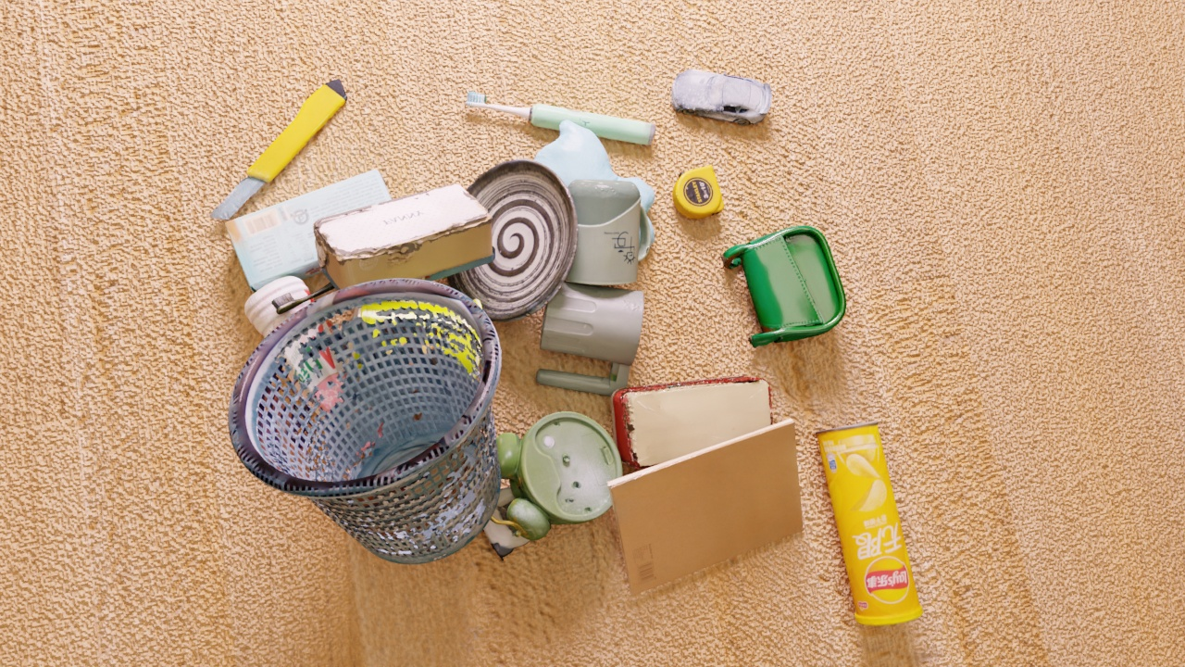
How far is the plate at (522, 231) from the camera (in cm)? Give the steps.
Edge pixels: (513, 160), (512, 320)
Real size across the line of sight ≈ 17.3 cm
Size in the image = √((513 − 512)² + (320 − 160)²) = 160 px
Focal length ≈ 850 px
Depth = focal length × real size ÷ size in the image = 850 × 17.3 ÷ 160 = 91.9 cm
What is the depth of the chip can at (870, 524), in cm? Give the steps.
Edge pixels: (848, 426), (890, 625)
Real size across the line of sight ≈ 22.4 cm
Size in the image = √((890 − 848)² + (625 − 426)²) = 203 px
Depth = focal length × real size ÷ size in the image = 850 × 22.4 ÷ 203 = 93.8 cm
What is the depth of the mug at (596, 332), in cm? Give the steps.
Edge pixels: (596, 286), (583, 392)
Real size across the line of sight ≈ 11.7 cm
Size in the image = √((596 − 583)² + (392 − 286)²) = 107 px
Depth = focal length × real size ÷ size in the image = 850 × 11.7 ÷ 107 = 92.9 cm
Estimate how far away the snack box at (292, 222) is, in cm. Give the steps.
Edge pixels: (235, 252), (391, 197)
Real size across the line of sight ≈ 17.9 cm
Size in the image = √((391 − 235)² + (252 − 197)²) = 165 px
Depth = focal length × real size ÷ size in the image = 850 × 17.9 ÷ 165 = 92.2 cm
